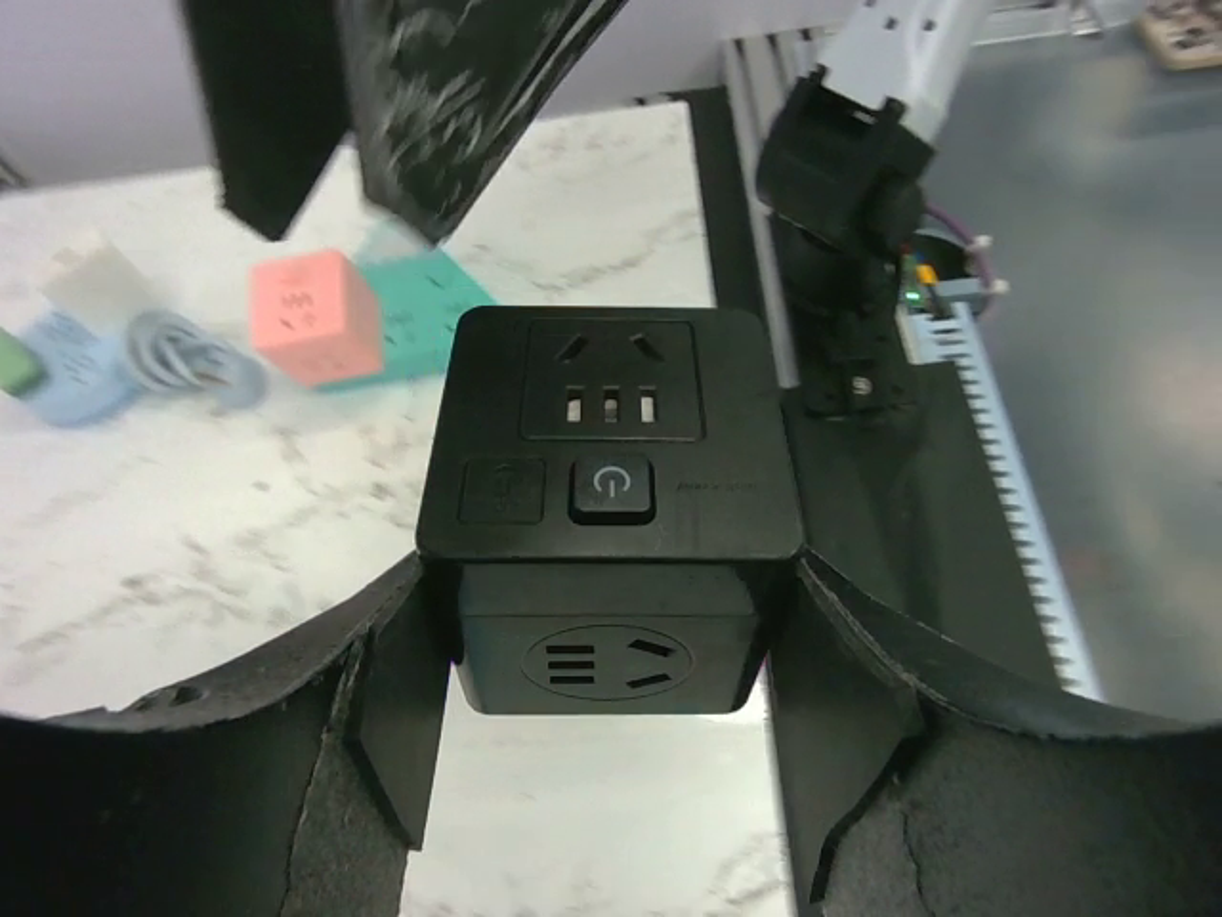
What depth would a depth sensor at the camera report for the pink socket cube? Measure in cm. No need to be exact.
It's about 44 cm away.

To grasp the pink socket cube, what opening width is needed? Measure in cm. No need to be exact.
Something like 8 cm.

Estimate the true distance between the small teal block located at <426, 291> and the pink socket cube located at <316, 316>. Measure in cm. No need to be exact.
9 cm

